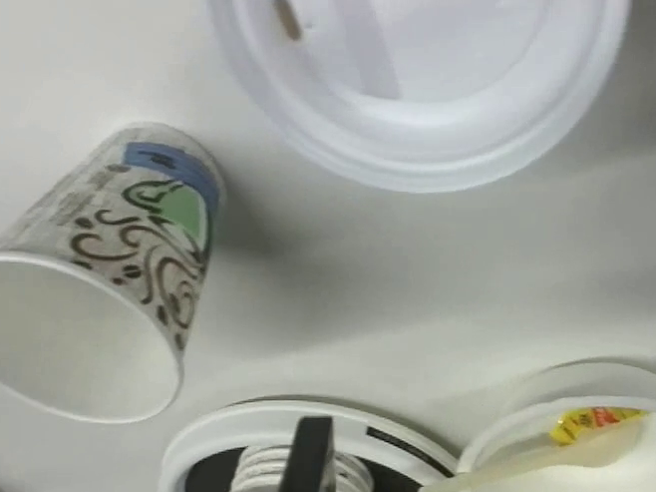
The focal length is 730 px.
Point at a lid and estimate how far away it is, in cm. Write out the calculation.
Pixel: (442, 44)
Edge pixels: (243, 88), (601, 88)
Size in pixels = 601 - 243 = 358 px
Real size ≈ 8.6 cm
Depth = focal length × real size / size in pixels = 730 × 8.6 / 358 = 17.5 cm
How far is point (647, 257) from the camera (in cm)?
35.1
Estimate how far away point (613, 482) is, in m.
0.450
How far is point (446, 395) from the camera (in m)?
0.440
